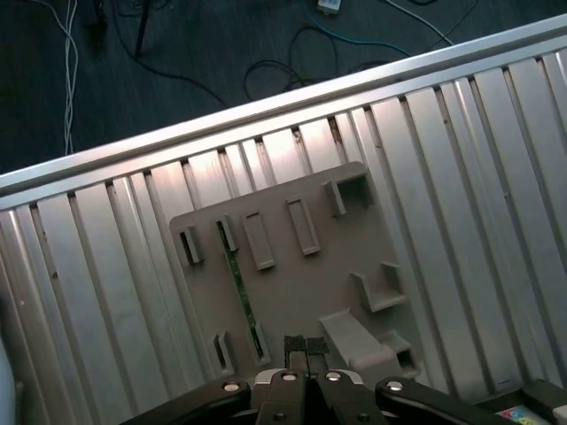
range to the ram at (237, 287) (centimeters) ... 33
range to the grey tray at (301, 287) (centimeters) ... 35
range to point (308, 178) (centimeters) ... 36
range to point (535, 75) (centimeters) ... 38
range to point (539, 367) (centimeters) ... 37
